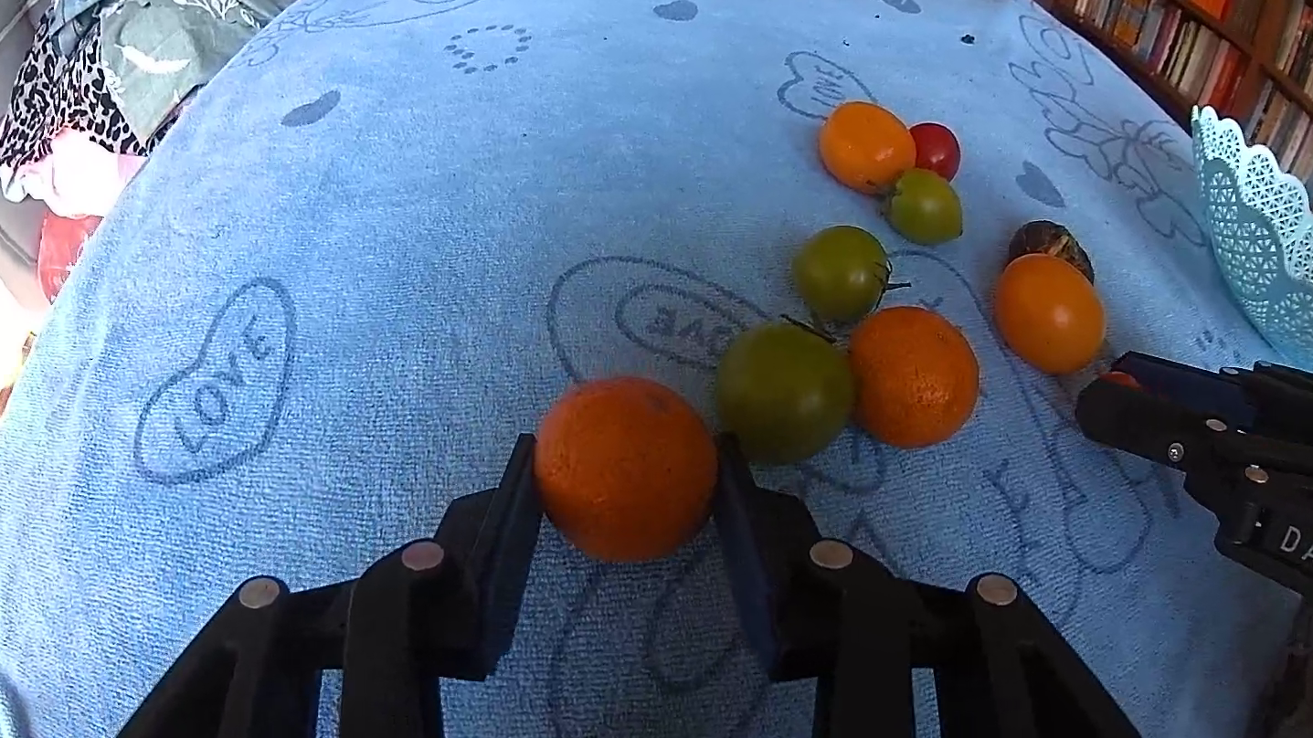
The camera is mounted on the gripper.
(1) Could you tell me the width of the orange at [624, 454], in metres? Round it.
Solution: 0.03 m
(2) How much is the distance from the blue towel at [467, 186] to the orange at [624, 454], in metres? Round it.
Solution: 0.14 m
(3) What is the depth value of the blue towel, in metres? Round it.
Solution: 0.20 m
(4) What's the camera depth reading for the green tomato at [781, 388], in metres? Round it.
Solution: 0.12 m
